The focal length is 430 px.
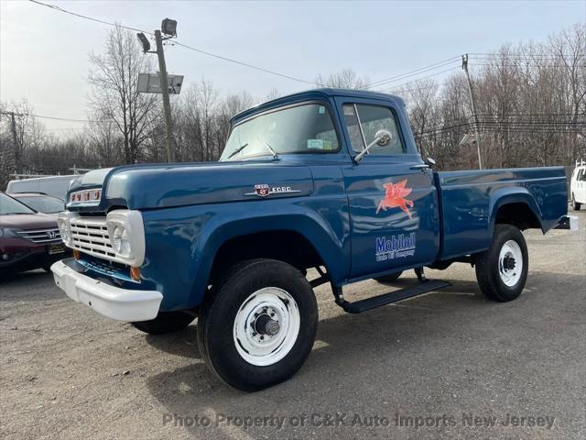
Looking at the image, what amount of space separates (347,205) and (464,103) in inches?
1780

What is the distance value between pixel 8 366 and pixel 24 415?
111 centimetres

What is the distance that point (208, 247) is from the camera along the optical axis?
2822mm

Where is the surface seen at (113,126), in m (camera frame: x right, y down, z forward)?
(-15.76, -8.18, 37.81)

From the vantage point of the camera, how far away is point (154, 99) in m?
37.2

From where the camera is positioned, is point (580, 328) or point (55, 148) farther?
point (55, 148)

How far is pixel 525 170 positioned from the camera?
17.6ft

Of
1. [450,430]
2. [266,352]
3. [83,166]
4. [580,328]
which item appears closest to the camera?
[450,430]

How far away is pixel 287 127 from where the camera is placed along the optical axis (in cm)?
395

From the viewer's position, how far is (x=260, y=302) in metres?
3.12

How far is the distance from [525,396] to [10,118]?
53737 mm

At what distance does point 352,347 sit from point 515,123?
40925 millimetres

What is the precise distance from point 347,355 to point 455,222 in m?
1.81

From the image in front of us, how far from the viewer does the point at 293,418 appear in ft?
9.01

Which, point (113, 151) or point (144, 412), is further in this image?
point (113, 151)

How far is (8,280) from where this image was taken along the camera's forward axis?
7727 mm

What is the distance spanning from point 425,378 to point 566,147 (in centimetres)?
4159

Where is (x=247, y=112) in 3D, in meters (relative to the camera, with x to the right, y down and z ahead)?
(-0.48, -1.15, 4.58)

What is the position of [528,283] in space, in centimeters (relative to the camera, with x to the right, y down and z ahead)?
(332, 90, 605)

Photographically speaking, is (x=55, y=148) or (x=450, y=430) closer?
(x=450, y=430)

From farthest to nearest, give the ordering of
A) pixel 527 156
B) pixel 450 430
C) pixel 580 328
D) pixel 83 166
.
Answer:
pixel 83 166, pixel 527 156, pixel 580 328, pixel 450 430

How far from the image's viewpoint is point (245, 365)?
2.99m

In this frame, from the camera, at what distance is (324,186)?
3.45 metres
